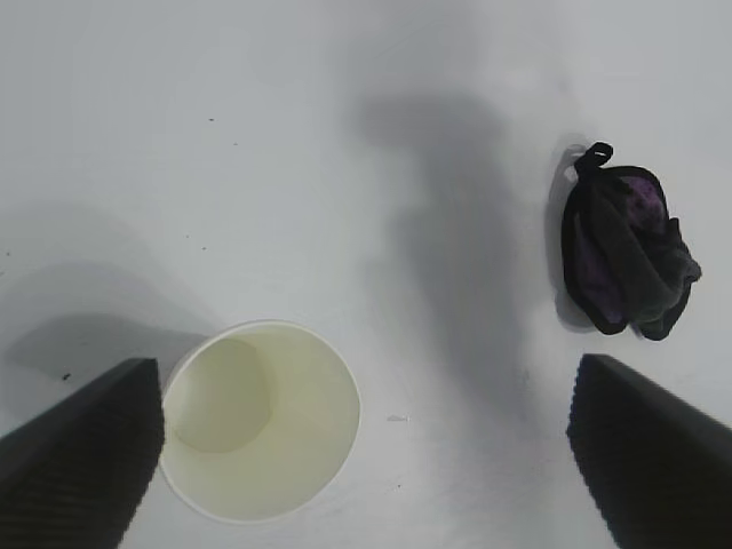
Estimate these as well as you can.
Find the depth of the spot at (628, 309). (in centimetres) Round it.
~35 centimetres
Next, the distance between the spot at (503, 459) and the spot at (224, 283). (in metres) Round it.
~0.19 metres
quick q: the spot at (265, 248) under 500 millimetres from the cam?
yes
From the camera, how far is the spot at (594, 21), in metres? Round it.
~0.41 metres
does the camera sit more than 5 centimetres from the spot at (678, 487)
yes
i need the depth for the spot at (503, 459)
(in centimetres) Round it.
~34 centimetres
